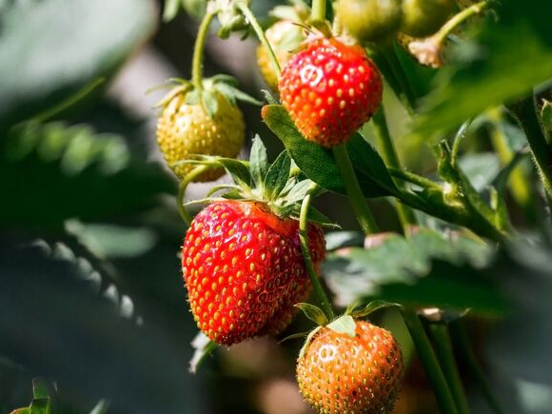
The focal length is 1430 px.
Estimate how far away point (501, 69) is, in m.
0.204
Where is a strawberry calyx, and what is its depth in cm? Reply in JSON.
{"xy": [266, 183], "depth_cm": 31.6}
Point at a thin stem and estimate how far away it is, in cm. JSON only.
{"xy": [309, 259], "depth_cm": 30.3}
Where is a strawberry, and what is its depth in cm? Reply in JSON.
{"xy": [250, 252], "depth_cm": 31.2}
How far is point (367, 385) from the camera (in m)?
0.309
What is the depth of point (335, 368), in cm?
30.6
